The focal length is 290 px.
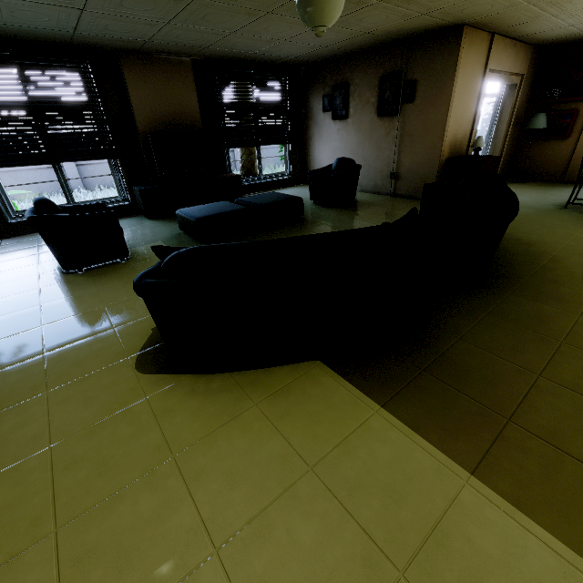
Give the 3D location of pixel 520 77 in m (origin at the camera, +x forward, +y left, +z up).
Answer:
(6.49, -5.10, 4.76)

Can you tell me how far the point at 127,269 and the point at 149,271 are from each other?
2307 millimetres

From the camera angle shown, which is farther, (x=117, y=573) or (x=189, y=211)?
(x=189, y=211)

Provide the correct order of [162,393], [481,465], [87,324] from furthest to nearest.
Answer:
[87,324] > [162,393] > [481,465]

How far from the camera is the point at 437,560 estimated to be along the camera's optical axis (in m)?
1.10

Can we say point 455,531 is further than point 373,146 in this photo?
No

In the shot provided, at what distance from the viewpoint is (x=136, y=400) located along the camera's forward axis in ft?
6.03

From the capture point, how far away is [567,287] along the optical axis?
2795 millimetres

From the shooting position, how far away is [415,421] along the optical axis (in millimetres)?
1616

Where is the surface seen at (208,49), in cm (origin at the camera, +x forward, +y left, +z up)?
(536, 153, 445)

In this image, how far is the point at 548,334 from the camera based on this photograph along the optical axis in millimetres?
2203

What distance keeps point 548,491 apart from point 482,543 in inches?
16.8

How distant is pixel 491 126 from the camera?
791cm

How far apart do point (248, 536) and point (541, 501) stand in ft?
4.12

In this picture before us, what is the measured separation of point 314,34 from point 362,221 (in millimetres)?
3159

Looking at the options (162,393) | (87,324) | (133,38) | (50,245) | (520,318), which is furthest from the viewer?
(133,38)

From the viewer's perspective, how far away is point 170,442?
1574mm

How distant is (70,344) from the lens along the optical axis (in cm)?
237

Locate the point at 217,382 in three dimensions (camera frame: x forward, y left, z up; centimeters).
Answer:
(194, 49, -60)

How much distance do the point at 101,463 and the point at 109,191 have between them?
1086 centimetres

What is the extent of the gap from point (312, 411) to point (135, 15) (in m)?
5.12

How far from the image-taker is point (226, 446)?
154cm

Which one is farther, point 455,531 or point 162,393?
point 162,393
